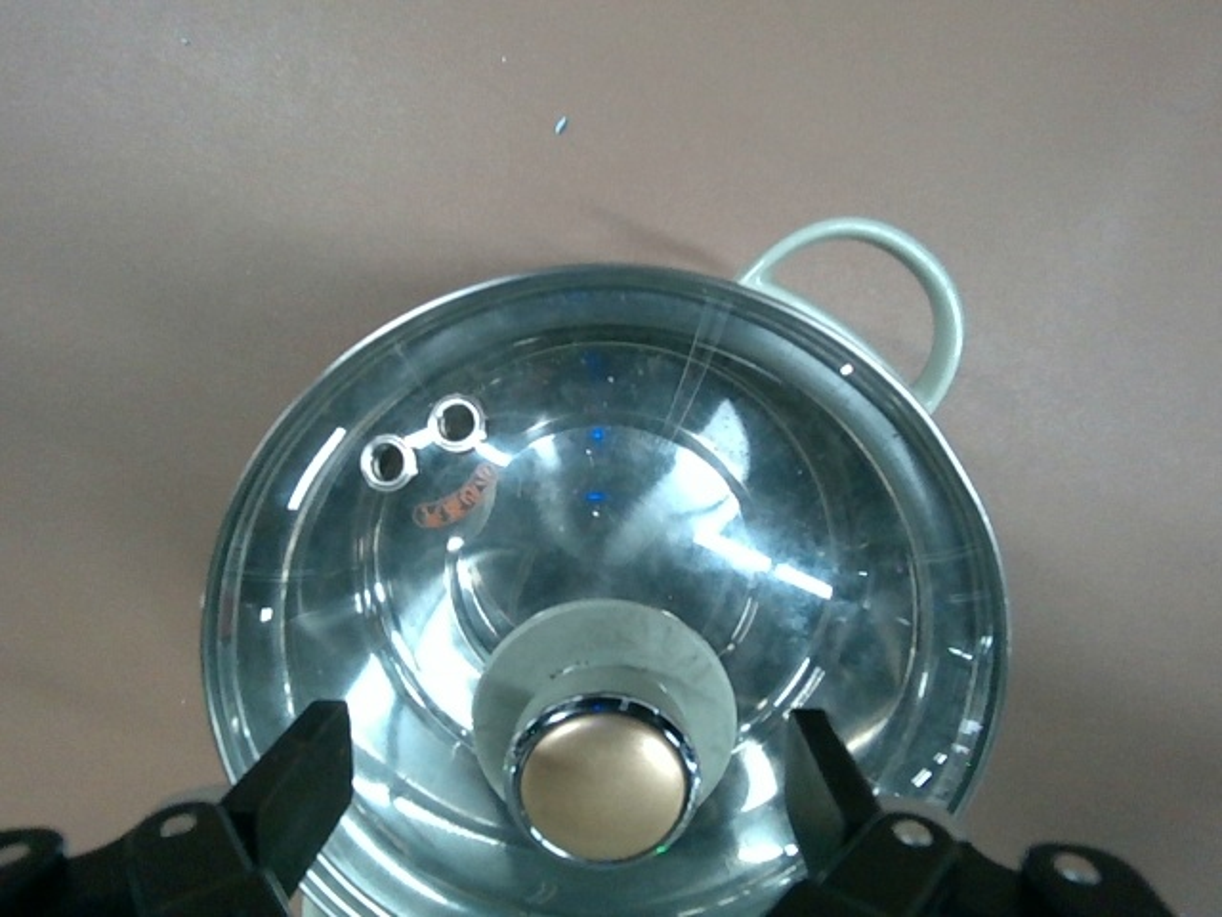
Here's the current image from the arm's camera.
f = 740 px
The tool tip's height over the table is nineteen centimetres.
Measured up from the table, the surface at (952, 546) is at fourteen centimetres.
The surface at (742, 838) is fourteen centimetres above the table.
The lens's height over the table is thirty-four centimetres.
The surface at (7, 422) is zero centimetres above the table.
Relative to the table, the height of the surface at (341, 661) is twelve centimetres.
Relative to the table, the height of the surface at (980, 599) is fourteen centimetres.
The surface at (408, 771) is thirteen centimetres above the table.
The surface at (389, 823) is thirteen centimetres above the table.
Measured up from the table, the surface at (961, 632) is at fourteen centimetres.
